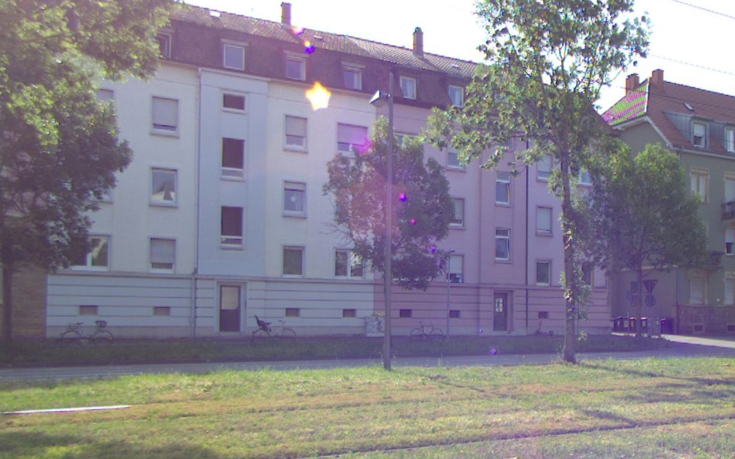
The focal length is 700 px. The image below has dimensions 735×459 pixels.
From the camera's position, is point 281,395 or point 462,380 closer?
point 281,395

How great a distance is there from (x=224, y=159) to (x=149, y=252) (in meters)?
8.29

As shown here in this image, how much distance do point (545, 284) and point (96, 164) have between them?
2593cm

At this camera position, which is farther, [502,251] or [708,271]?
[708,271]

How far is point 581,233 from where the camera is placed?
16.7 meters

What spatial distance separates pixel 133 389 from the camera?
11408 millimetres

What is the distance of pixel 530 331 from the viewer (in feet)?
115

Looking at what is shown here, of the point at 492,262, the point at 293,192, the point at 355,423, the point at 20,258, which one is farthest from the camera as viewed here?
the point at 492,262

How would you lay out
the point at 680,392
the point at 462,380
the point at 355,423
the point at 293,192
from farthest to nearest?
the point at 293,192
the point at 462,380
the point at 680,392
the point at 355,423

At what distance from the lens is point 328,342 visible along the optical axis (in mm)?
28150

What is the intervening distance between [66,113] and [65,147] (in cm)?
119

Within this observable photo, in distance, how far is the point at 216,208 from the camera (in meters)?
34.5

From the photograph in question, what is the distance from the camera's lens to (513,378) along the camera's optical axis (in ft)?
40.6

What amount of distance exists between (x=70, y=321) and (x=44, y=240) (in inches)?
278

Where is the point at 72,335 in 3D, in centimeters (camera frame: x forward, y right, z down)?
(2798, -1096, 391)

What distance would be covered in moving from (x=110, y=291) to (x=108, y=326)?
1483 millimetres

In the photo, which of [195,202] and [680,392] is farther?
[195,202]

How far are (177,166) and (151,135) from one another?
1677 mm

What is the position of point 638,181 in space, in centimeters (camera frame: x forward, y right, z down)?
(3198, 1270, -221)

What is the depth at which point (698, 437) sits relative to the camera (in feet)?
20.9

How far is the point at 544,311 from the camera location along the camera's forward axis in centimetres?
4090

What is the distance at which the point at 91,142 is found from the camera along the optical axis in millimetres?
24423

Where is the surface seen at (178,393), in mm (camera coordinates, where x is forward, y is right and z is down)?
(10730, -2777, 2344)
